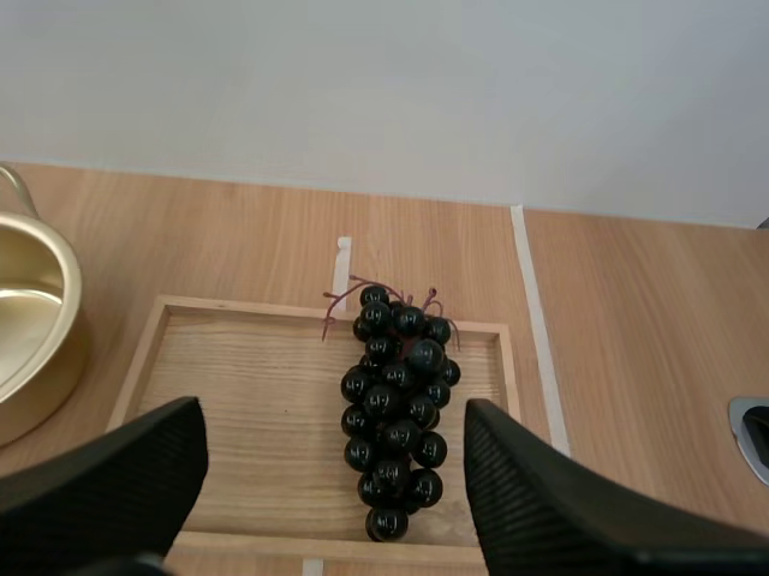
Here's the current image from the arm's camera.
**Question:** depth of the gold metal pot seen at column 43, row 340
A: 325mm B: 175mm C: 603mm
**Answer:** A

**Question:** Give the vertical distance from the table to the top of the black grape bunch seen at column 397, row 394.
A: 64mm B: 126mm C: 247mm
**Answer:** A

